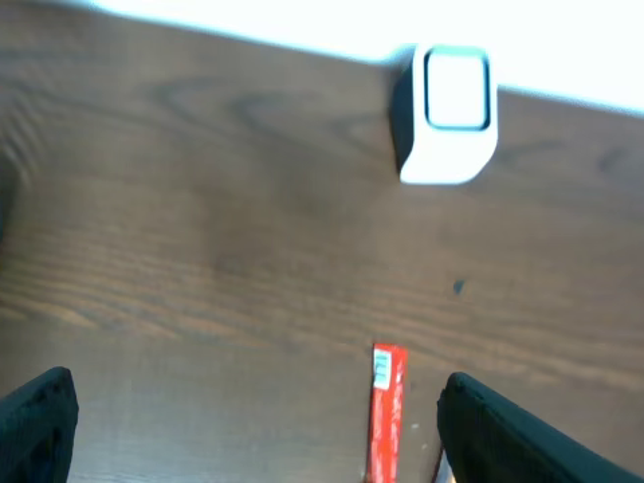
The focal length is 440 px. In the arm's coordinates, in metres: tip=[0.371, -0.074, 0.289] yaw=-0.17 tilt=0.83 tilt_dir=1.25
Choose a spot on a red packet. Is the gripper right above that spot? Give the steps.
Red packet: at (389, 354)
Spot straight below the gripper: (204, 404)
Gap right in the image ~ 0.167 m
Gap up in the image ~ 0.044 m
Image right, in the arm's axes = (cos(yaw), sin(yaw)) = (cos(-0.17), sin(-0.17)) = (0.986, -0.169)
Image up, in the arm's axes = (-sin(yaw), cos(yaw)) = (0.169, 0.986)
Move = gap right * image right + gap up * image up = 0.167 * (0.986, -0.169) + 0.044 * (0.169, 0.986) = (0.172, 0.015) m
Target = tip + move = (0.371, -0.074) + (0.172, 0.015) = (0.543, -0.059) m
Length of the move = sqrt(0.172**2 + 0.015**2) = 0.173 m
Lined up (within 0.02 m)? 0.173 >= 0.02, so no
